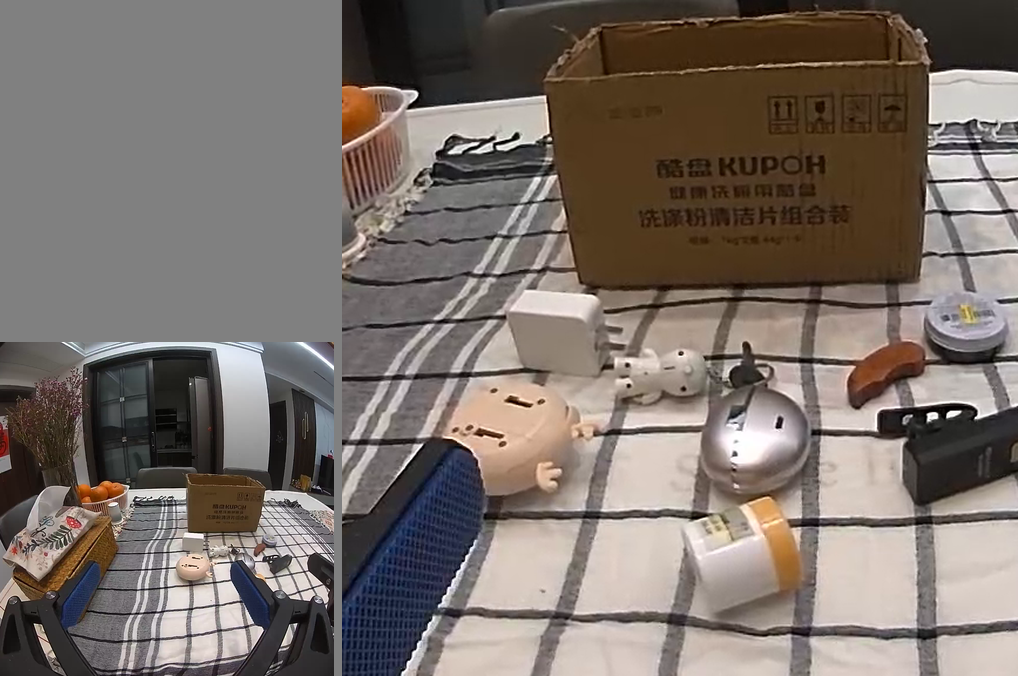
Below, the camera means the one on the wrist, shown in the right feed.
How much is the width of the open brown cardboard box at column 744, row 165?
around 229 millimeters
